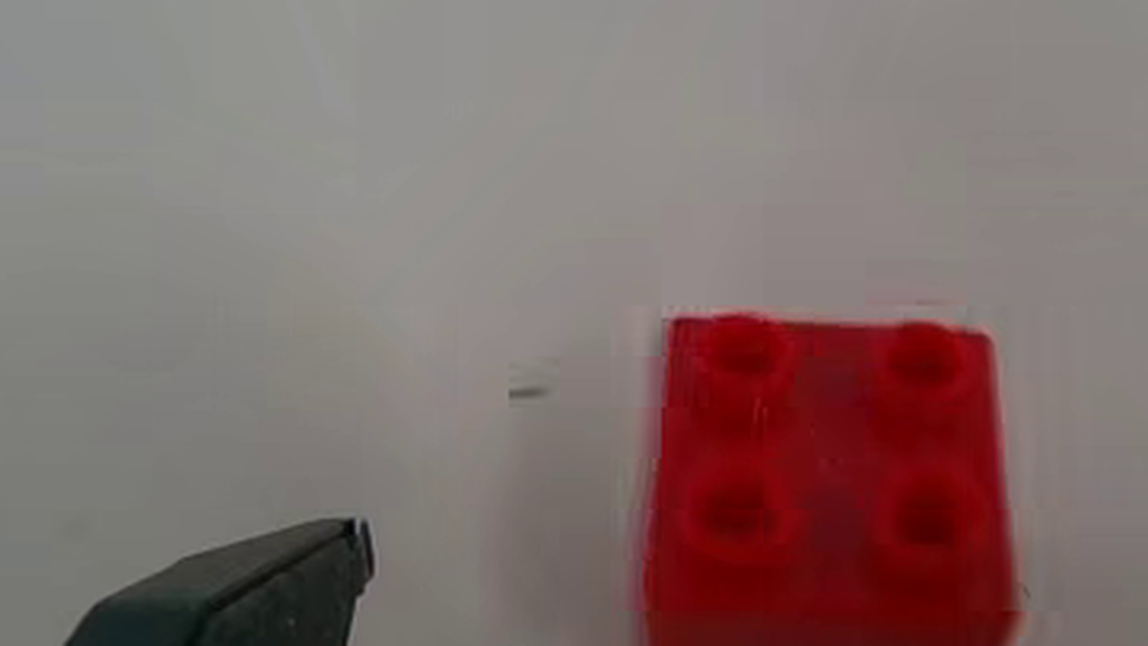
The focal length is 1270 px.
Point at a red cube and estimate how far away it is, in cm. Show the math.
Pixel: (831, 577)
Endpoints: (648, 541), (1010, 555)
Apparent size = √((1010 − 648)² + (555 − 541)²) = 362 px
Physical size ≈ 2.9 cm
Depth = focal length × physical size / apparent size = 1270 × 2.9 / 362 = 10.2 cm
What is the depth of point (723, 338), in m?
0.111
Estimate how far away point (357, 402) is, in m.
0.151
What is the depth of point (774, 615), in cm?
9.9
